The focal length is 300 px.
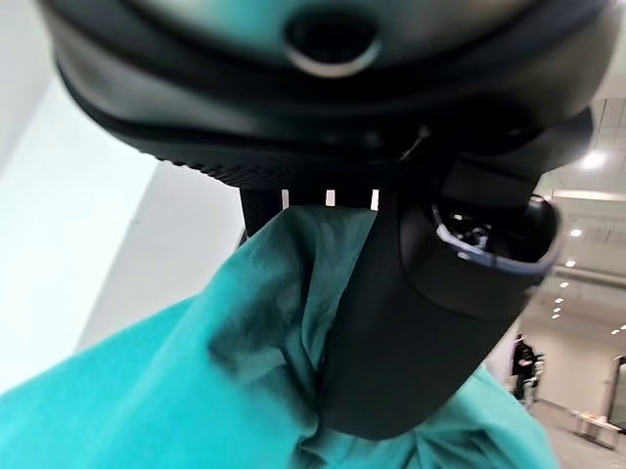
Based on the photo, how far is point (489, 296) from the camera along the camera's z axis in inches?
2.47

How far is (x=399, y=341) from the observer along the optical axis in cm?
7.2

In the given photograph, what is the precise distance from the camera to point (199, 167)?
66mm

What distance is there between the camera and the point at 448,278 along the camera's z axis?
0.203ft

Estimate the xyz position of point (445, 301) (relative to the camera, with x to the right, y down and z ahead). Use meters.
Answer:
(0.026, 0.012, 0.065)

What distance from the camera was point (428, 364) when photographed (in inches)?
2.93

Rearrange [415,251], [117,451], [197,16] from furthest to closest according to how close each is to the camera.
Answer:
1. [117,451]
2. [415,251]
3. [197,16]

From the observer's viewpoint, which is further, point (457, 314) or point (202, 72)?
point (457, 314)

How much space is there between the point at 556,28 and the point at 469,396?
99mm

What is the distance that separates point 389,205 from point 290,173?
24mm

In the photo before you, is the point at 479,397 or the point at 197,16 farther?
the point at 479,397

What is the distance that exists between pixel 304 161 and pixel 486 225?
40 mm

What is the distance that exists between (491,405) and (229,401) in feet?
0.277

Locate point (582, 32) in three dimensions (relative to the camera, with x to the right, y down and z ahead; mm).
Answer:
(36, -30, 41)

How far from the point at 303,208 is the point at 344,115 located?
0.154 feet

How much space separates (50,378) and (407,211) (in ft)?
0.410

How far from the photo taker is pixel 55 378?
0.318 feet

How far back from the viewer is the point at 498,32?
0.132ft

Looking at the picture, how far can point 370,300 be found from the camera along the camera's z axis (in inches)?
2.82

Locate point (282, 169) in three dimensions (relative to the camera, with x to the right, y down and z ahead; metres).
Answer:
(-0.010, -0.017, 0.066)

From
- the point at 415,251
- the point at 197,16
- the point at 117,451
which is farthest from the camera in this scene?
the point at 117,451

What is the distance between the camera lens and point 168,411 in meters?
0.085

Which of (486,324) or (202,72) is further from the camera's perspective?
(486,324)
